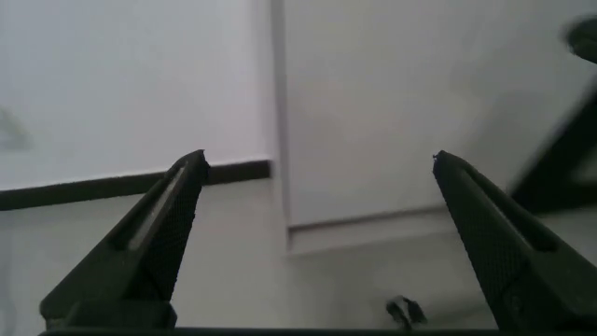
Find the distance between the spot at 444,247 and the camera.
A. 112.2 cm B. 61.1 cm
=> B.
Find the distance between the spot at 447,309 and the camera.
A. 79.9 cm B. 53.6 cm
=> B.
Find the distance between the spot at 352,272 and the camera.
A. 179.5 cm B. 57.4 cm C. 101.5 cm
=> B.
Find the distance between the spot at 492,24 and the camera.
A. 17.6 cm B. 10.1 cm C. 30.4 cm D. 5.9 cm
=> C.
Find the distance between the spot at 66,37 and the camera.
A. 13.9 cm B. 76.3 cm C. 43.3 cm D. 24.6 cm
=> C.
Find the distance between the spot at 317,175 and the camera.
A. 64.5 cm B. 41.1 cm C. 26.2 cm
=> B.
